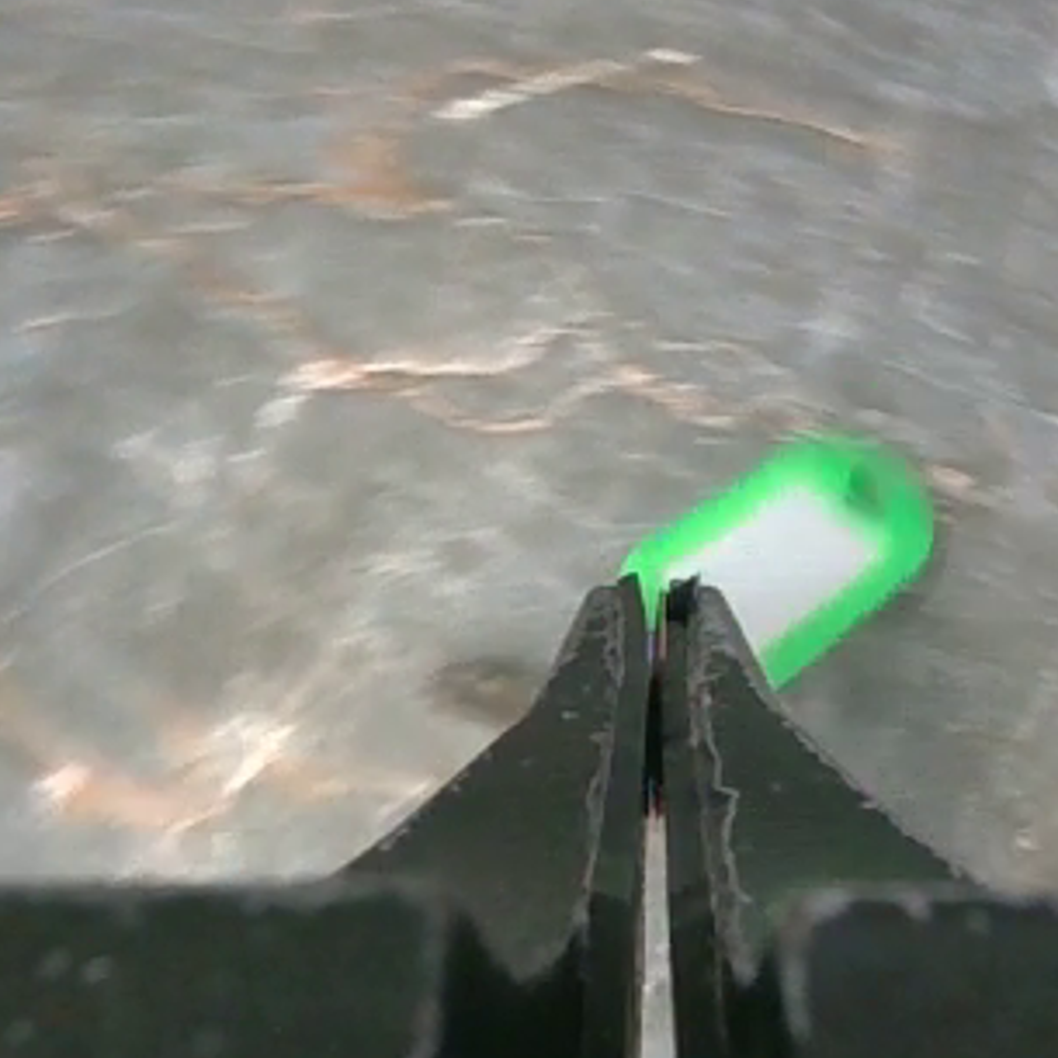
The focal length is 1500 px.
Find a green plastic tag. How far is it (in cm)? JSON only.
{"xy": [809, 539], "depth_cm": 17.5}
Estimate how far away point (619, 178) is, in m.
0.195
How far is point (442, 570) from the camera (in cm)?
19.6
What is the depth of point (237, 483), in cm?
20.0
